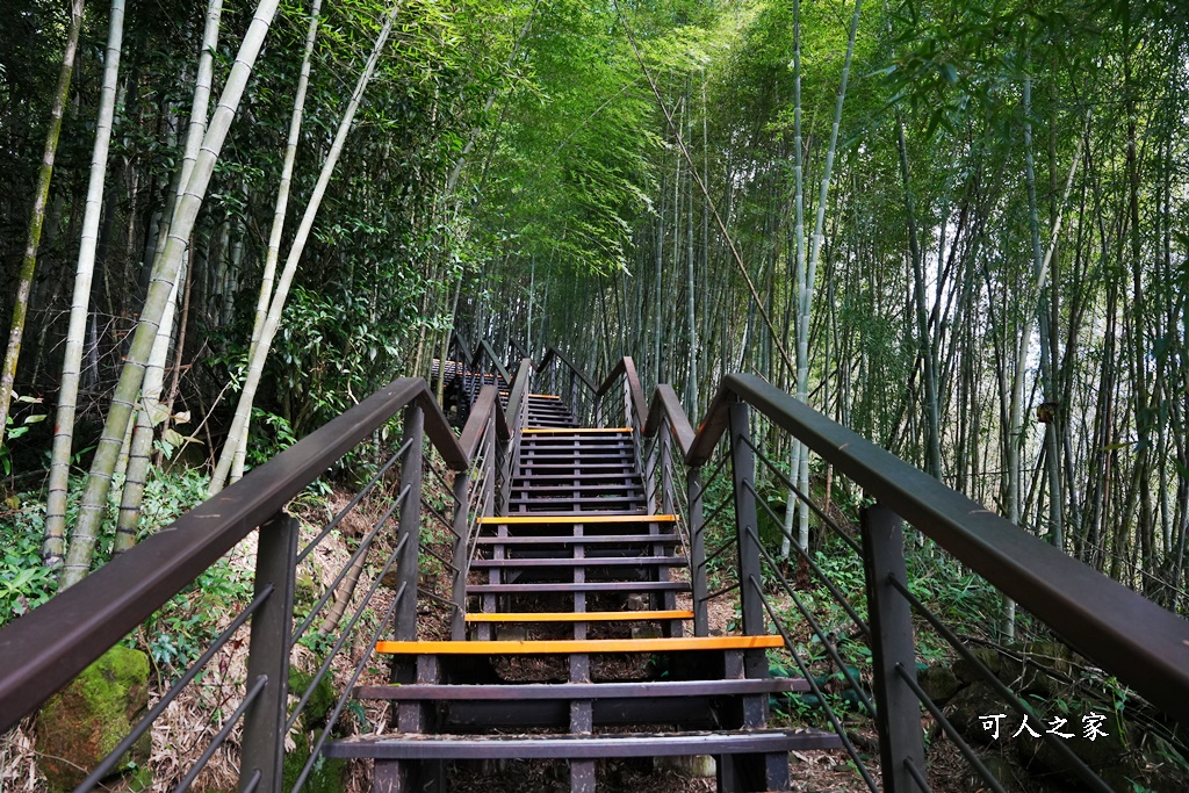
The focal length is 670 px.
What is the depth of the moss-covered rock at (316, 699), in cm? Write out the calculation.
Opposite edges: (308, 673), (308, 730)
True span ≈ 19.5 cm
Span in pixels = 730 - 673 = 57 px
Depth = focal length * true span / span in pixels = 670 * 19.5 / 57 = 229.2 cm
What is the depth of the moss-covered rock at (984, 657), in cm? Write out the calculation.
Opposite edges: (953, 672), (999, 657)
True span ≈ 20.8 cm
Span in pixels = sqrt((999 - 953)^2 + (672 - 657)^2) = 48 px
Depth = focal length * true span / span in pixels = 670 * 20.8 / 48 = 290.3 cm
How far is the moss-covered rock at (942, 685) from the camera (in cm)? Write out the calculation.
Opposite edges: (918, 671), (945, 703)
True span ≈ 18.1 cm
Span in pixels = sqrt((945 - 918)^2 + (703 - 671)^2) = 42 px
Depth = focal length * true span / span in pixels = 670 * 18.1 / 42 = 288.7 cm
